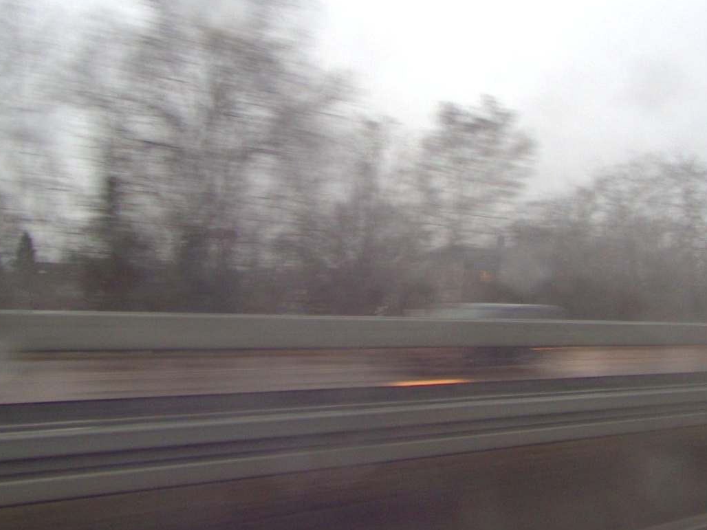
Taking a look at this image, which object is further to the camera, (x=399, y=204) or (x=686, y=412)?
(x=399, y=204)

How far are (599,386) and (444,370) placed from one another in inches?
82.0

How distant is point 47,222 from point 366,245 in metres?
11.7

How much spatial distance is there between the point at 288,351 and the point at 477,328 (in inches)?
58.9

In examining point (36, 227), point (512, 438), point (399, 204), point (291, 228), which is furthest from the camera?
point (399, 204)

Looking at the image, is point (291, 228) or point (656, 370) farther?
point (291, 228)

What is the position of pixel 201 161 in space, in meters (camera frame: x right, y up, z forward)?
(-5.12, 3.32, 22.66)

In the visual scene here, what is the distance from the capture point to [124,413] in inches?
147

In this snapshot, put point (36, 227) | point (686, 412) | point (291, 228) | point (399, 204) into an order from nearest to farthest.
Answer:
point (686, 412), point (36, 227), point (291, 228), point (399, 204)

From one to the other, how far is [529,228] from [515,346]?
24992 millimetres

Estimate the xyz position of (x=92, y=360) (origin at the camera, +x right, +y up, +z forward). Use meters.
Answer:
(-1.29, -0.45, 3.24)

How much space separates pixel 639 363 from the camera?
6028 millimetres

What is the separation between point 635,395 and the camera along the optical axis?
5.33m

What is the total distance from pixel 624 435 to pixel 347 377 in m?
2.78

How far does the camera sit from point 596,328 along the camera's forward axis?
5402 mm

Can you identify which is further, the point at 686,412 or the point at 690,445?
the point at 690,445

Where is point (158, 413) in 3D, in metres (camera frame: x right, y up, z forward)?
(-1.10, -0.80, 3.72)

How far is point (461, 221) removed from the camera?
28.4m

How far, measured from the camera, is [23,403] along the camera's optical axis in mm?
3581

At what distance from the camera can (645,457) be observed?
20.3ft

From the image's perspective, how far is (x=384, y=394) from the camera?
4.46 metres

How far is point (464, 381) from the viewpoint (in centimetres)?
545

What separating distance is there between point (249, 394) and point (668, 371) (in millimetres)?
4836
